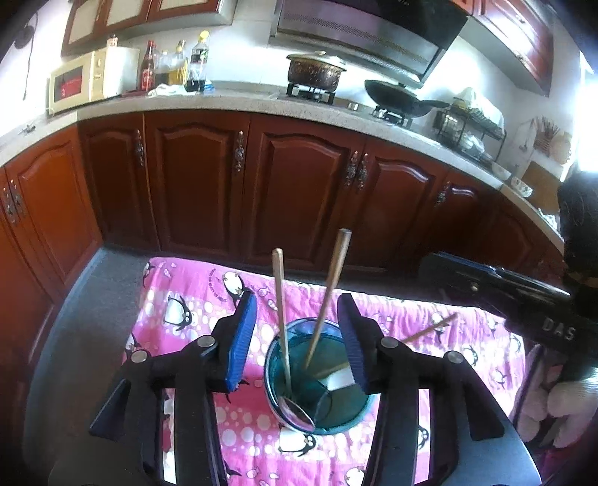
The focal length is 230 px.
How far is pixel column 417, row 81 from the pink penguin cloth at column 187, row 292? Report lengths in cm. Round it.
Estimated: 146 centimeters.
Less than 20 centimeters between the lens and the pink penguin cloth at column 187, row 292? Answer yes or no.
no
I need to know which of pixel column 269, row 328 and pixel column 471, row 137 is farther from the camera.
That would be pixel column 471, row 137.
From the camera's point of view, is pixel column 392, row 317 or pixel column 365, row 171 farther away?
Pixel column 365, row 171, it's more distant.
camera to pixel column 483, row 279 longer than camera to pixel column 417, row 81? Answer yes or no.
no
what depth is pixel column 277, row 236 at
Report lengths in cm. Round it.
Roughly 98 centimeters.
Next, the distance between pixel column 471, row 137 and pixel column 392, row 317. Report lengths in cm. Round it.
Best guess: 129 centimeters.
